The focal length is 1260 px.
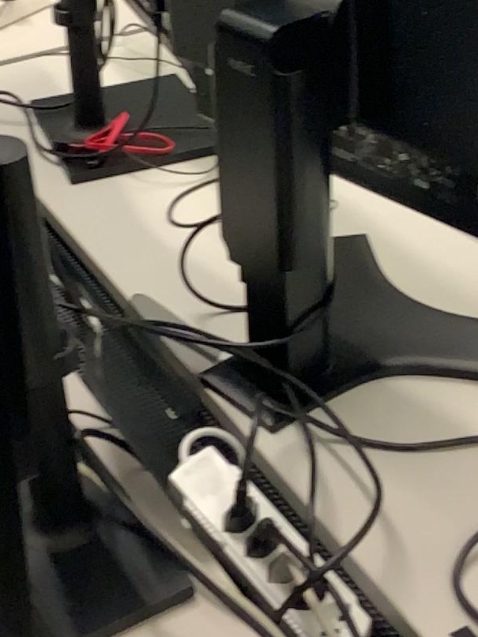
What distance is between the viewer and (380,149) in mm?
1108

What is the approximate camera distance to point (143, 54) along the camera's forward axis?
1912 mm

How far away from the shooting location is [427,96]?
103 cm

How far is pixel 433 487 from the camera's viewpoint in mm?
1092

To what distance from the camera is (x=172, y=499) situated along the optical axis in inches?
42.9

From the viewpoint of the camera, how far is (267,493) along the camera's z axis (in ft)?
3.59

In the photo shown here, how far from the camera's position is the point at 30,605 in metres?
0.84

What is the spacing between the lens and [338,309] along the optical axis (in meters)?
1.25

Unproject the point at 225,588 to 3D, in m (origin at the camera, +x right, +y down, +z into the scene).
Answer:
(-0.01, 0.21, 1.01)

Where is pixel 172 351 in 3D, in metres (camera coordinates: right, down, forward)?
(-0.07, 0.03, 1.29)

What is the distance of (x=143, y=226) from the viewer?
4.84 ft
